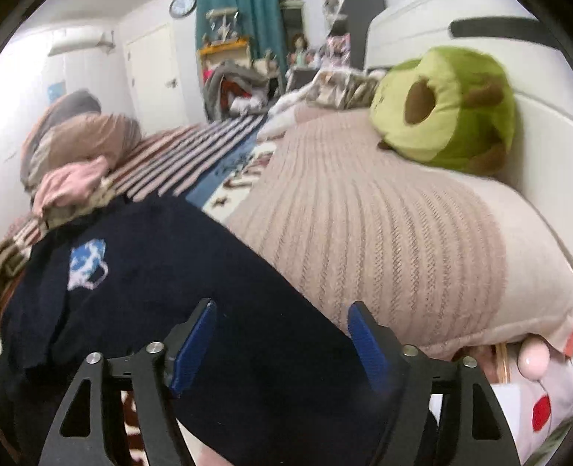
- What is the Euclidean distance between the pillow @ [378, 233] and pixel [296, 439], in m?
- The real-world distance between the pillow @ [378, 233] and pixel [296, 439] is approximately 0.147 m.
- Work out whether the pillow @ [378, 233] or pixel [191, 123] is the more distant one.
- Comparing the pillow @ [378, 233] with pixel [191, 123], the object at greater depth is pixel [191, 123].
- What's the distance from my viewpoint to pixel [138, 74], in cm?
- In camera coordinates, pixel [138, 74] has a depth of 227.0 cm.
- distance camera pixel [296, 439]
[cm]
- In camera coordinates, pixel [296, 439] has a depth of 9.4 cm.
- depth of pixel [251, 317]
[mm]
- The z-distance from the camera to pixel [251, 317] is 137 mm.
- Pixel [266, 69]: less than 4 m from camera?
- yes
